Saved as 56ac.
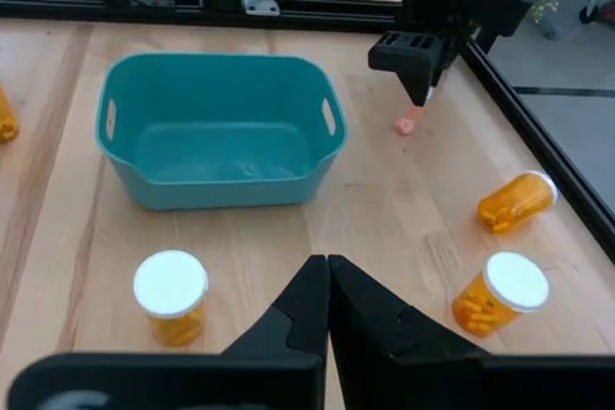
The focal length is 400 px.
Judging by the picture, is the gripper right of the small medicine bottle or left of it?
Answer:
Right.
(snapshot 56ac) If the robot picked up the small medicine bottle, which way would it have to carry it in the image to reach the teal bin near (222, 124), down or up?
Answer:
Up.
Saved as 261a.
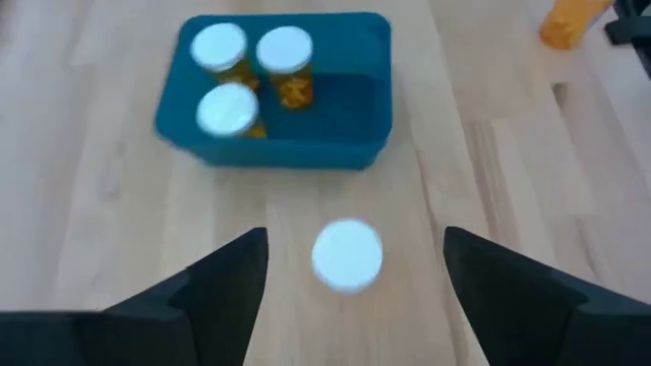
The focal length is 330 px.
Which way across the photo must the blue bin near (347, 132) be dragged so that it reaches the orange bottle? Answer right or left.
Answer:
Right.
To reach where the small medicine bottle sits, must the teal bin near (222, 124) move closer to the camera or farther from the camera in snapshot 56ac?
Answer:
Closer.
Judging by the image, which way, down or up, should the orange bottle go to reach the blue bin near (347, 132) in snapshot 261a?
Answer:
Down.
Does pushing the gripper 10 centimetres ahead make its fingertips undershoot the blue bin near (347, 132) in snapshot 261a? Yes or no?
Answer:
Yes.
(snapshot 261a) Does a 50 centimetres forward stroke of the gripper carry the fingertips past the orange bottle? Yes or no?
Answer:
Yes.
